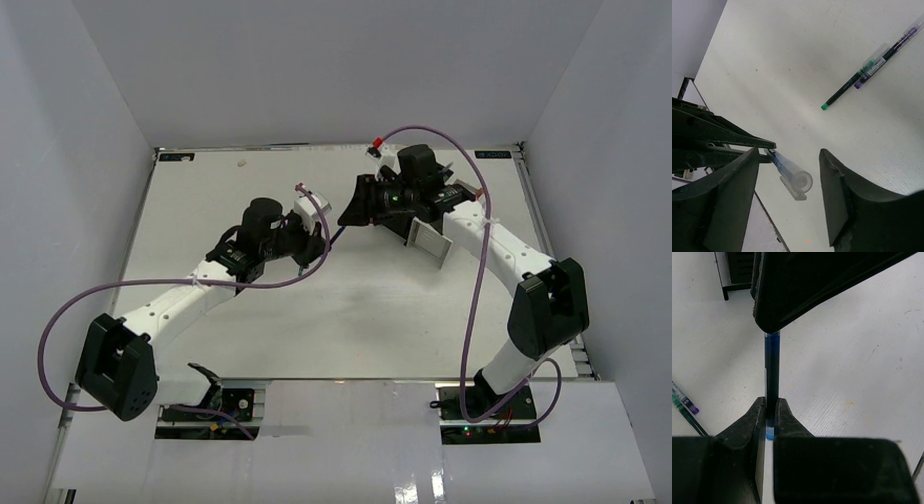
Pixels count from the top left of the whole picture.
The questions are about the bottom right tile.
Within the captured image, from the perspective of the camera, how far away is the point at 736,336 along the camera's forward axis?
0.332 metres

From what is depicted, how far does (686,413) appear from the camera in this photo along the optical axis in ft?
0.922

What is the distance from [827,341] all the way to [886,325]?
0.404 ft

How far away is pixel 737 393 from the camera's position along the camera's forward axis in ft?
1.015

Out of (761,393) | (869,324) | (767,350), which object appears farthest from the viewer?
(869,324)

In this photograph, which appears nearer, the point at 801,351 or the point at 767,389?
the point at 767,389

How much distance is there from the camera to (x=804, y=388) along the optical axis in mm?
333

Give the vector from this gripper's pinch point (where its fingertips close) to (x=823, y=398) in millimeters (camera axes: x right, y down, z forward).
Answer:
(59, 14, 188)

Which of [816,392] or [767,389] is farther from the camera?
[816,392]

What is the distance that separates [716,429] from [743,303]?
0.703 ft

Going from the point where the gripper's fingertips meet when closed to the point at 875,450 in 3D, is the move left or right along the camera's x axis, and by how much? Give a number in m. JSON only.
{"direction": "right", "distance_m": 0.031}

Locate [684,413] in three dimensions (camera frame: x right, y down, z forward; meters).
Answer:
(-0.162, 0.051, 0.280)

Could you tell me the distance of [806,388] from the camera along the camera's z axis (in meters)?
0.334

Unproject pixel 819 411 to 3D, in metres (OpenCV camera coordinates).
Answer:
(0.033, 0.053, 0.329)

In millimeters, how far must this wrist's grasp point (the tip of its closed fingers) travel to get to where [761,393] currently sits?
174

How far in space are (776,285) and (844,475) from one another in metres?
0.082

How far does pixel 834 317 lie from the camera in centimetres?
37.9

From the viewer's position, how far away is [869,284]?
41.4 cm

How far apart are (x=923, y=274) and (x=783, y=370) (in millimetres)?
364

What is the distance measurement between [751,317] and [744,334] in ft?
0.113

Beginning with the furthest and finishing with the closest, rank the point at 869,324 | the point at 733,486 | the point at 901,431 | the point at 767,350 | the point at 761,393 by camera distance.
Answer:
the point at 869,324, the point at 901,431, the point at 761,393, the point at 767,350, the point at 733,486

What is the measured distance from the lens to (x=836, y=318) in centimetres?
37.9

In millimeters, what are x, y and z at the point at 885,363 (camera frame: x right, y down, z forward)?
(153, -25, 375)

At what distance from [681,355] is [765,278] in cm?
27.6

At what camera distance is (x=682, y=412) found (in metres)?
0.280

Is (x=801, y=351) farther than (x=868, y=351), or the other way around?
(x=868, y=351)

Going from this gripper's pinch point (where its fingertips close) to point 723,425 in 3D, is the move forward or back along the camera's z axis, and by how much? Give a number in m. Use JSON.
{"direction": "forward", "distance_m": 0.145}
